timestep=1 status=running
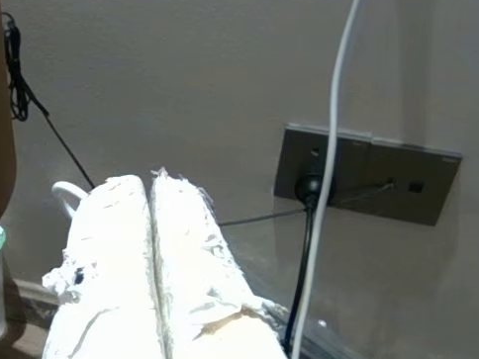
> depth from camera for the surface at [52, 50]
Around 68.9 centimetres.
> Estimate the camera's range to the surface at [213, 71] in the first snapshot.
It's 67.9 centimetres away.
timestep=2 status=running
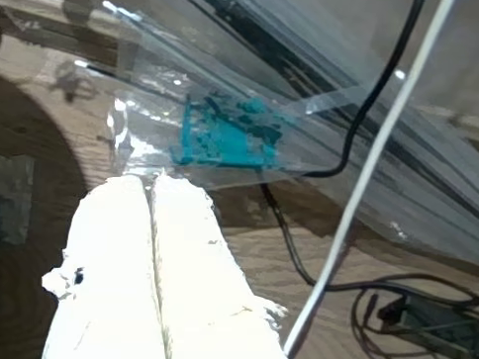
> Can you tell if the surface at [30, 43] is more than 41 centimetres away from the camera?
Yep
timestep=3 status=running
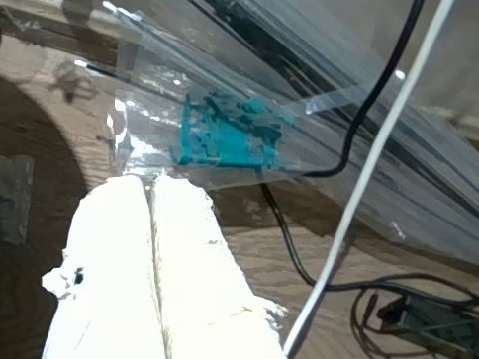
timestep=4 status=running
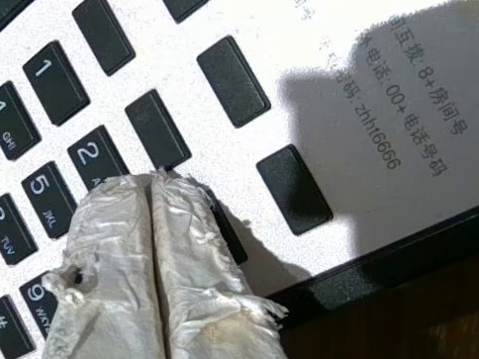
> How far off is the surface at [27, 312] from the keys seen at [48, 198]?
The distance is about 2.9 centimetres.
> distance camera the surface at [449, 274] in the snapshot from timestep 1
Its depth is about 77.1 centimetres.
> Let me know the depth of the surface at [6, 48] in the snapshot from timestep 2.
Roughly 76.2 centimetres from the viewpoint.
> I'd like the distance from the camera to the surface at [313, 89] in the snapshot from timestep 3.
I'd say 55.1 centimetres.
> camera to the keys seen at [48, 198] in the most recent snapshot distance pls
The keys seen at [48, 198] in the most recent snapshot sits about 13.6 centimetres away.
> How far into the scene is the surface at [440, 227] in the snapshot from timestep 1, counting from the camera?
Depth: 73.7 centimetres.
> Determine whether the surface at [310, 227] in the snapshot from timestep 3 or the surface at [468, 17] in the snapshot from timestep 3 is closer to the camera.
The surface at [468, 17] in the snapshot from timestep 3 sits closer.
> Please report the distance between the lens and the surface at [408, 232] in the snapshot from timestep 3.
Around 66.4 centimetres.
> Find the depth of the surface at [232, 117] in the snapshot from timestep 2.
I'd estimate 57.6 centimetres.
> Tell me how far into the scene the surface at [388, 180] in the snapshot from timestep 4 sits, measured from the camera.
Roughly 11.8 centimetres.
